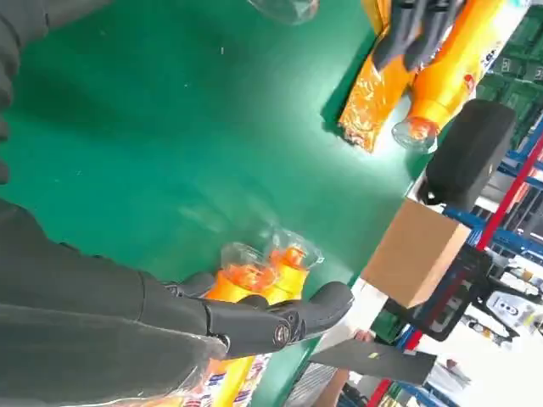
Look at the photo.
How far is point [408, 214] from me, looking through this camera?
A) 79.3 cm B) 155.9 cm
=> A
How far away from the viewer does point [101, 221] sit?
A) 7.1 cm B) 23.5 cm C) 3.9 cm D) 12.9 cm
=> B
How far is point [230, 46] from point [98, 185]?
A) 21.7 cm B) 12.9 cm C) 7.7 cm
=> B
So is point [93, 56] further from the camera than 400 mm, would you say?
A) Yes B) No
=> B
